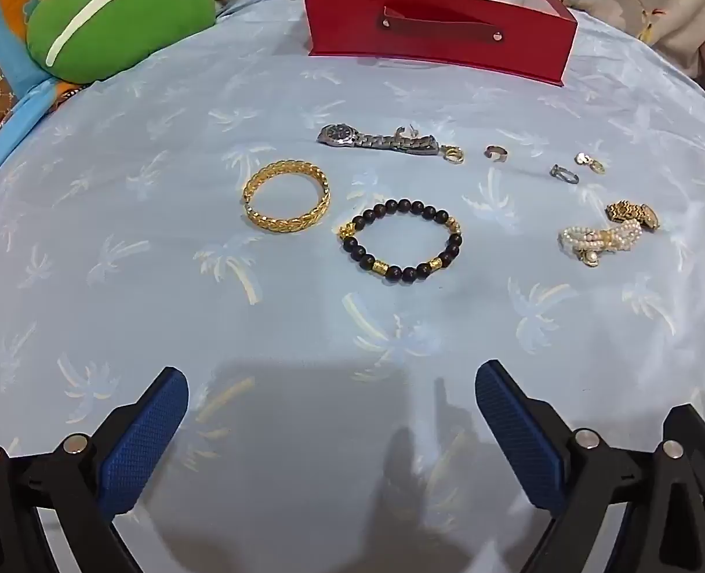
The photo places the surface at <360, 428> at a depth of 148 mm.
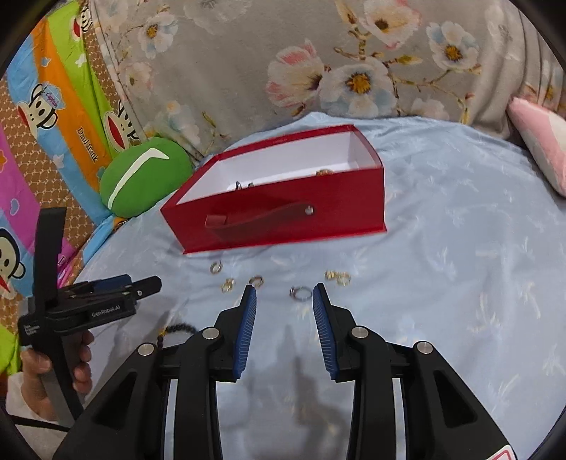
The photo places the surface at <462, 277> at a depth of 176 mm.
